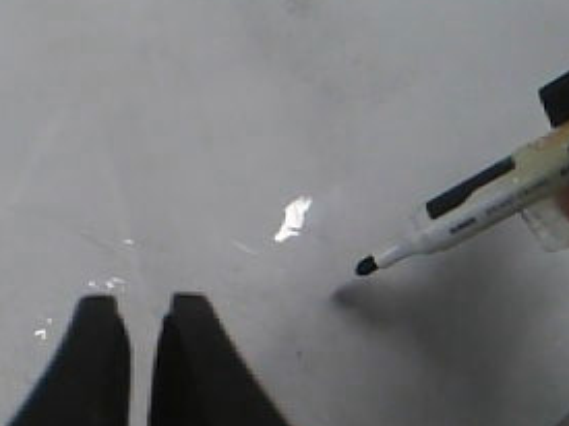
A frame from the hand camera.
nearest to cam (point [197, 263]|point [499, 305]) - Point [197, 263]
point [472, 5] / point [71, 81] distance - 8 in
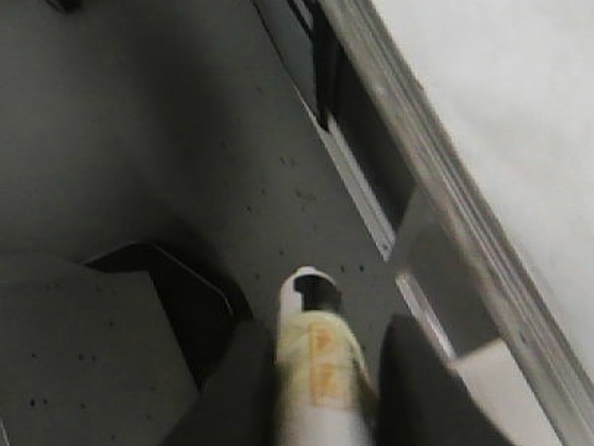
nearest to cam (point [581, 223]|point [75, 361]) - Point [581, 223]
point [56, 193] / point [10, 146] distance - 5 in
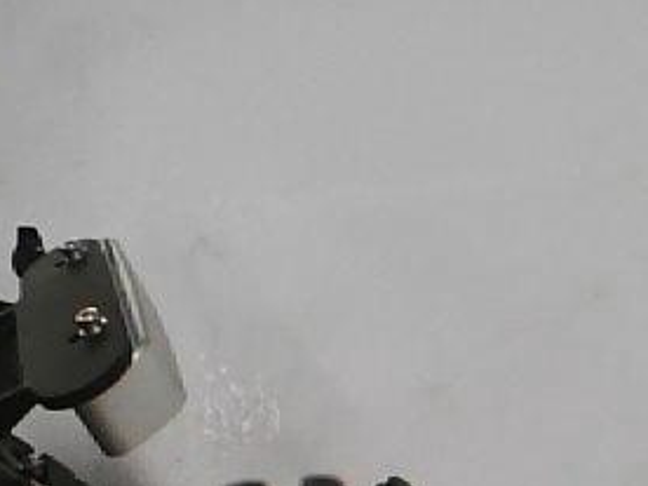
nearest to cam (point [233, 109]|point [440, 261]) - Point [440, 261]
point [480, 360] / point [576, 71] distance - 5 in
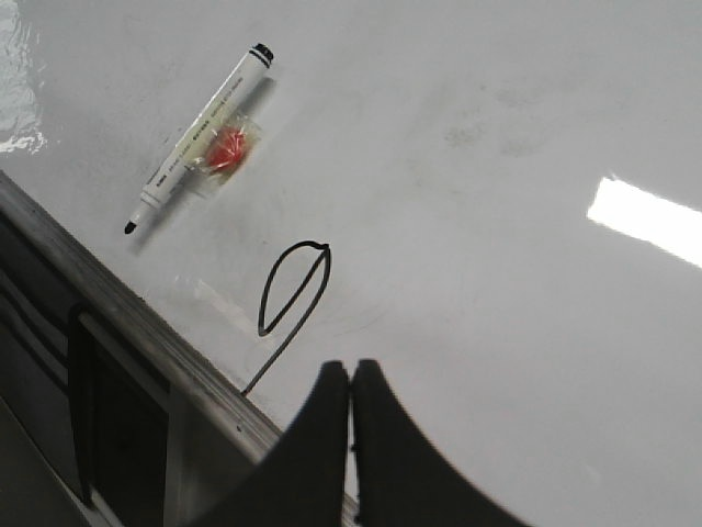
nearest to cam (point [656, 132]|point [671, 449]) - Point [671, 449]
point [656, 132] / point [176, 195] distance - 11 in
